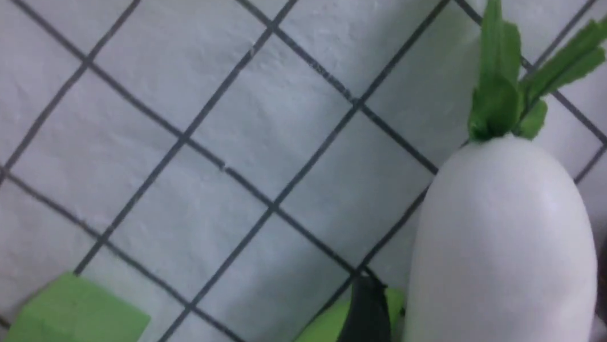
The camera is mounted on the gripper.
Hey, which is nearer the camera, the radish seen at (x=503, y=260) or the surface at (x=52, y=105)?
radish seen at (x=503, y=260)
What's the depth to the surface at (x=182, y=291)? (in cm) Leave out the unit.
20.7
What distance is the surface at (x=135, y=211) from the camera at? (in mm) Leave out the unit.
204
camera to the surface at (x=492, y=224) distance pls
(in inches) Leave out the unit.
5.6
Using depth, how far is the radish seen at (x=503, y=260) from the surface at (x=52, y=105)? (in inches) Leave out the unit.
6.6
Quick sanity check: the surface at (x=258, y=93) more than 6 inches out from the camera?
yes
